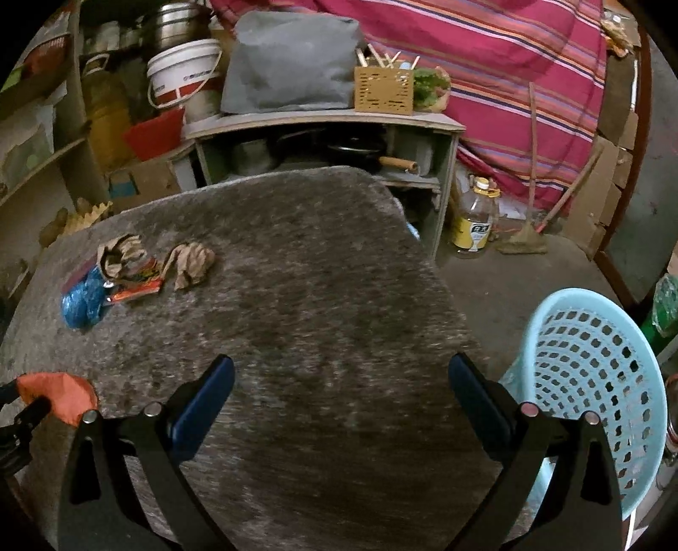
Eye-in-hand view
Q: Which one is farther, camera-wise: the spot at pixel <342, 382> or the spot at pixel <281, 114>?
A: the spot at pixel <281, 114>
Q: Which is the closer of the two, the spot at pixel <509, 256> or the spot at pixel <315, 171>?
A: the spot at pixel <315, 171>
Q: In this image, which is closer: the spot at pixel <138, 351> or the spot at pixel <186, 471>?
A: the spot at pixel <186, 471>
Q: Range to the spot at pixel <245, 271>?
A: about 23 cm
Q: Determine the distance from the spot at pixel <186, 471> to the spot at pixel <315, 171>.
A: about 40 cm
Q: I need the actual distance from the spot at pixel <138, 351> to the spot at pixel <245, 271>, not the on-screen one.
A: about 13 cm
